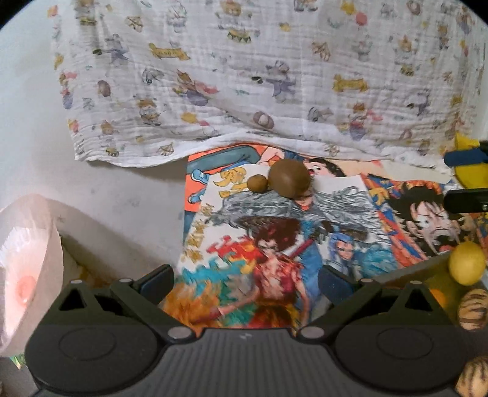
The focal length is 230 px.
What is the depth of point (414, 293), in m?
0.074
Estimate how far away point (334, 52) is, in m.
0.282
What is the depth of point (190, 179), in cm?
34.2
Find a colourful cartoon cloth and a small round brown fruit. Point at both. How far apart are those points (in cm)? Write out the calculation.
Colourful cartoon cloth: pixel (165, 80), depth ≈ 32.8 cm
Small round brown fruit: pixel (288, 177), depth ≈ 29.8 cm
Difference in the image plane ≈ 27.0 cm
Depth difference = 32.8 - 29.8 = 3.0 cm
Straight-line distance = √(difference in the image plane² + depth difference²) = √(27.0² + 3.0²) = 27.2 cm
